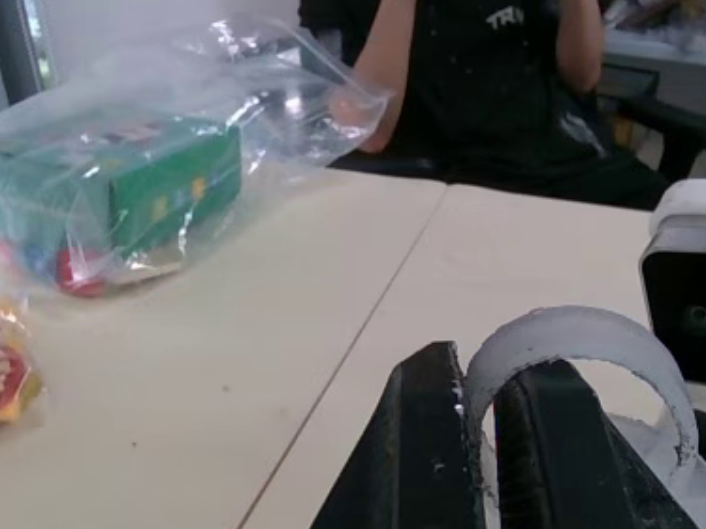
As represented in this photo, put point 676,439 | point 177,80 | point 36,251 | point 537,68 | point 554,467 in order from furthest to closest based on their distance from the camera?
1. point 537,68
2. point 177,80
3. point 36,251
4. point 676,439
5. point 554,467

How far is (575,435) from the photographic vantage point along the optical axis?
70mm

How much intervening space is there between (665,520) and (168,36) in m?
0.673

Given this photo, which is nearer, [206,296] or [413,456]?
[413,456]

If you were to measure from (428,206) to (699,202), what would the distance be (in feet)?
1.616

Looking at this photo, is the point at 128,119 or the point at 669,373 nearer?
the point at 669,373

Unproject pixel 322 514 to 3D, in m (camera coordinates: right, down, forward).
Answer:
(-0.003, 0.024, 0.071)

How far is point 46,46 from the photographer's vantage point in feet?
3.068

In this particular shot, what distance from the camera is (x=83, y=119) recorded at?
0.577 metres

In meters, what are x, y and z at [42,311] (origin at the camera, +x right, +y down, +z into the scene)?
(-0.204, 0.032, 0.499)

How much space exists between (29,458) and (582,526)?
0.377m

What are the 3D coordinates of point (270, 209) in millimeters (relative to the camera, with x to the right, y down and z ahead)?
(-69, -45, 636)

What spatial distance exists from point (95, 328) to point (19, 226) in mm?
93

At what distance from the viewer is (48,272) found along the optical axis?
1.663 ft

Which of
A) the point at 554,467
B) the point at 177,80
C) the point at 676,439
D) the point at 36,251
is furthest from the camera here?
the point at 177,80

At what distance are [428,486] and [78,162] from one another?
0.495 meters

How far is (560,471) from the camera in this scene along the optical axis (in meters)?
0.066

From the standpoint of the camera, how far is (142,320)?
492 millimetres

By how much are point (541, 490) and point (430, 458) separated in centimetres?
1.1

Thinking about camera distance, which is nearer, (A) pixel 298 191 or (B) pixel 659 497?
(B) pixel 659 497

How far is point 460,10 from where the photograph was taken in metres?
1.082

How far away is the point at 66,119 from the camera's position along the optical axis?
572 mm

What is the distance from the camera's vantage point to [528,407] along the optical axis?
75mm
